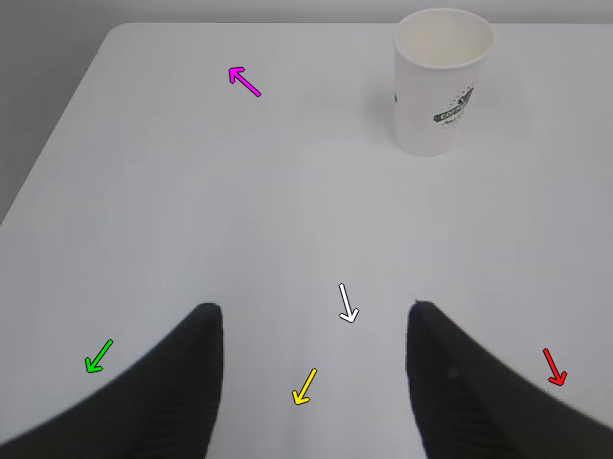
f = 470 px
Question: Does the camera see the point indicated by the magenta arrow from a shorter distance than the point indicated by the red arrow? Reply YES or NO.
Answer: NO

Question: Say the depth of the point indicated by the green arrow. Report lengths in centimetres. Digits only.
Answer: 35.5

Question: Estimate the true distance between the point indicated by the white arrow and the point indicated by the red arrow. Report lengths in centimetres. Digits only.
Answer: 15.1

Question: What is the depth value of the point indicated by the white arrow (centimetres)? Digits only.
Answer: 37.0

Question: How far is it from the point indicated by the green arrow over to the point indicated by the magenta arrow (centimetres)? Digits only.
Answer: 37.0

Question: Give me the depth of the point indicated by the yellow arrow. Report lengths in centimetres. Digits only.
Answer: 33.3

